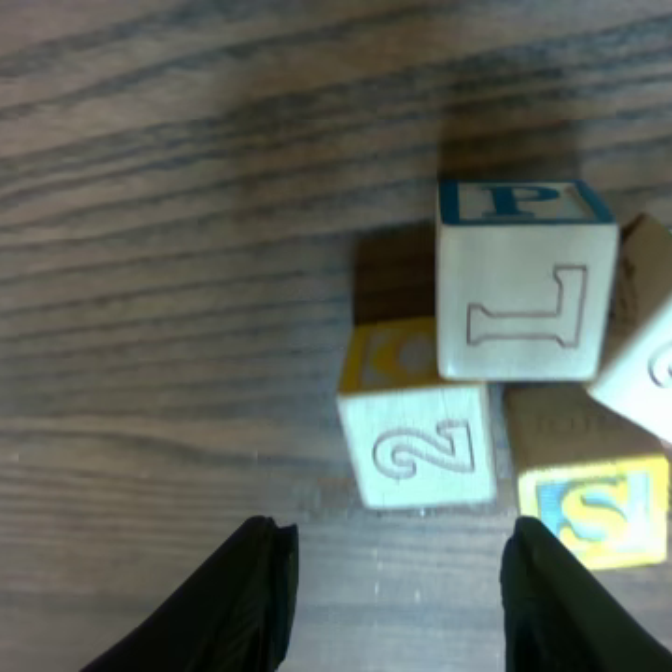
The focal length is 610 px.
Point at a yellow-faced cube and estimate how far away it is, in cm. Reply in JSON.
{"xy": [590, 463], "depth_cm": 12.3}
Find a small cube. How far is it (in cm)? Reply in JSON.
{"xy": [529, 232], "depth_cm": 10.0}
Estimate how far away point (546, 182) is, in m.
0.125
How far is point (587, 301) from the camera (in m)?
0.105
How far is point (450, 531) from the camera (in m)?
0.175
